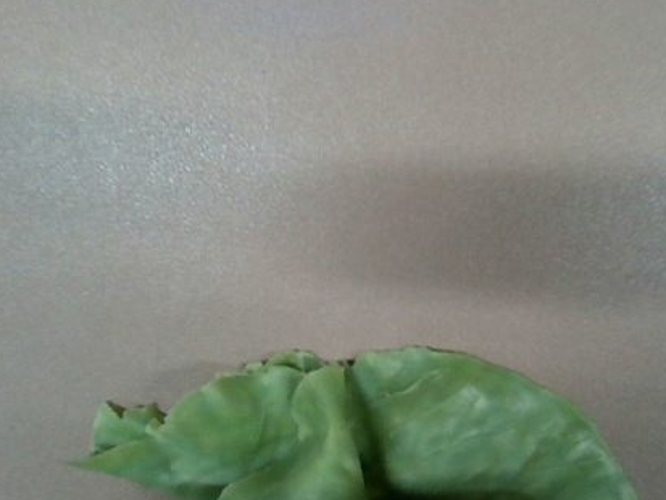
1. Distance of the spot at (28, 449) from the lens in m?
approximately 0.169 meters
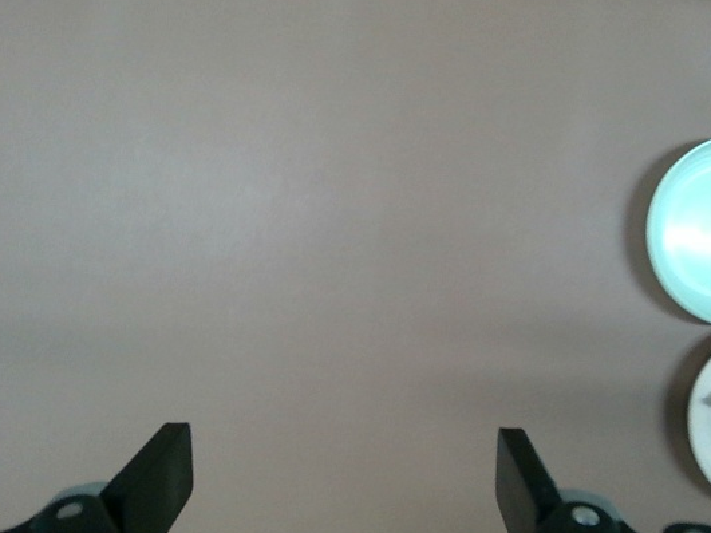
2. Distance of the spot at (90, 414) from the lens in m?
approximately 0.573 meters
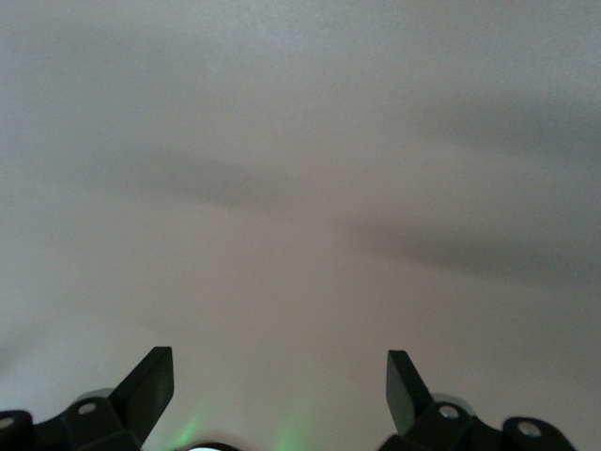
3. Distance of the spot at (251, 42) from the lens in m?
approximately 0.285 meters
